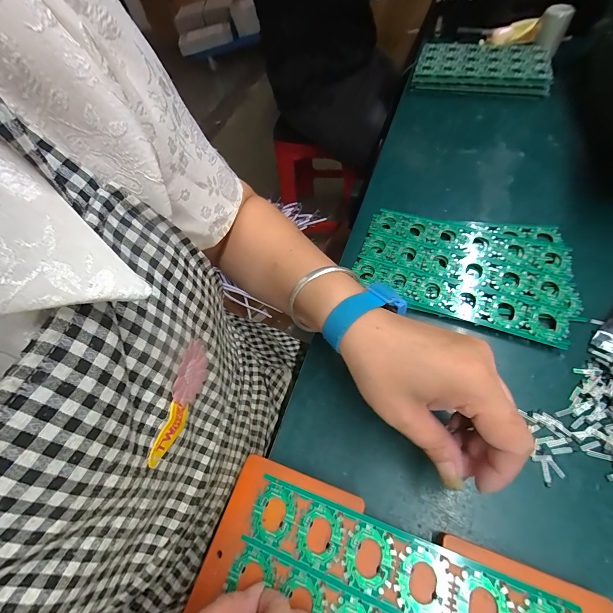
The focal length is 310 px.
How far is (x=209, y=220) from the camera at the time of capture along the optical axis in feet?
0.846

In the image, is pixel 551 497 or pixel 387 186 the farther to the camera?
pixel 387 186

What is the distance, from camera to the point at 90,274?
0.120 meters

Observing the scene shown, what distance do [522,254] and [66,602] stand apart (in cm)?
43.0

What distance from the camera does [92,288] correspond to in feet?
0.388

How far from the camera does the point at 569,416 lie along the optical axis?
0.803 ft

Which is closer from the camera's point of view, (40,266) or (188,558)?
(40,266)

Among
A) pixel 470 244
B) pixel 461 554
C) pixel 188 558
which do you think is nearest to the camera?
pixel 461 554

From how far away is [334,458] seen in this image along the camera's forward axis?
0.248m

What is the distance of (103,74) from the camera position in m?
0.149

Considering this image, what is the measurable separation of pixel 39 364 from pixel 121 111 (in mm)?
127

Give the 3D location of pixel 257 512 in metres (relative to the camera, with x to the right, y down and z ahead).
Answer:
(-0.035, 0.147, 0.220)

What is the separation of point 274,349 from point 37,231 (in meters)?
0.285

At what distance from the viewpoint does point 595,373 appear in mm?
259

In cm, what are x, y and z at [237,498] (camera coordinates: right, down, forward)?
(-5.1, 14.2, 22.7)

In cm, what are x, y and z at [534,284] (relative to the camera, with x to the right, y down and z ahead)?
(22.6, -2.2, 30.4)

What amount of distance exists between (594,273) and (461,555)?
29.7 centimetres

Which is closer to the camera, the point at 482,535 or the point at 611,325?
the point at 482,535

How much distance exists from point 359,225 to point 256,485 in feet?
0.977

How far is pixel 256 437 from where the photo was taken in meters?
0.290

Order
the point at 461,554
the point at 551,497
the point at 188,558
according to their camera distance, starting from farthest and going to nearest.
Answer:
the point at 188,558
the point at 551,497
the point at 461,554

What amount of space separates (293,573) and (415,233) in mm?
327

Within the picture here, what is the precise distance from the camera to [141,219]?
0.545ft
